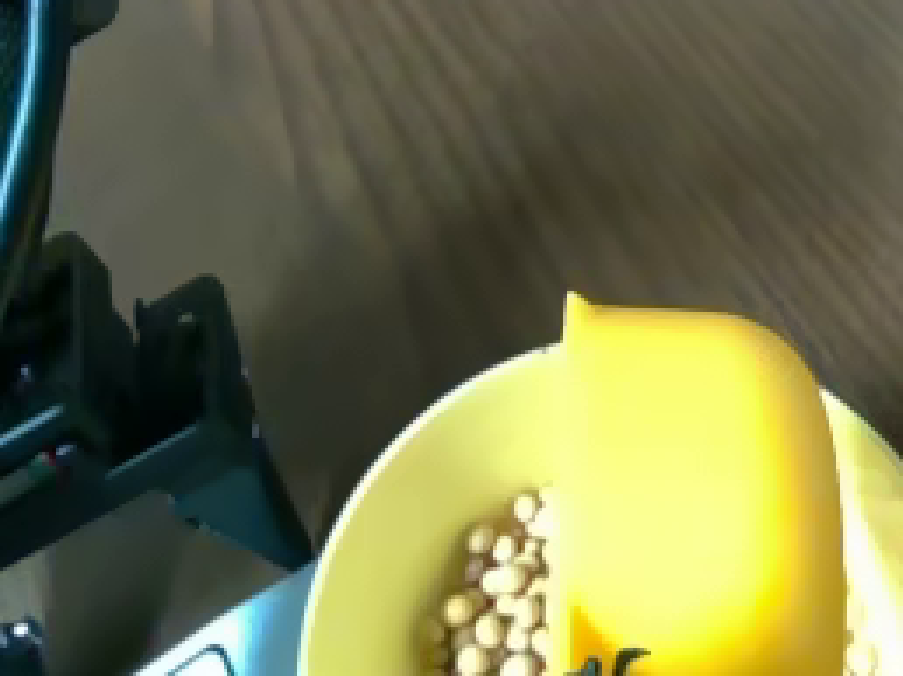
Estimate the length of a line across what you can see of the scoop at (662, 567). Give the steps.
Real span ≈ 2.8 cm
Opposite edges: (562, 566), (842, 569)
Span in pixels = sqrt((842 - 562)^2 + (569 - 566)^2) = 280 px
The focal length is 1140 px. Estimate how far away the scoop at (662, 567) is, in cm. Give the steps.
Distance = focal length * real span / span in pixels = 1140 * 2.8 / 280 = 11.4 cm
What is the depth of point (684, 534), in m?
0.107
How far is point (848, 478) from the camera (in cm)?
20.0
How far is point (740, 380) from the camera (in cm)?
11.7
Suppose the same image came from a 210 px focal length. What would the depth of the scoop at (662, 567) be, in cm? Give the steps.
Distance = focal length * real span / span in pixels = 210 * 2.8 / 280 = 2.1 cm
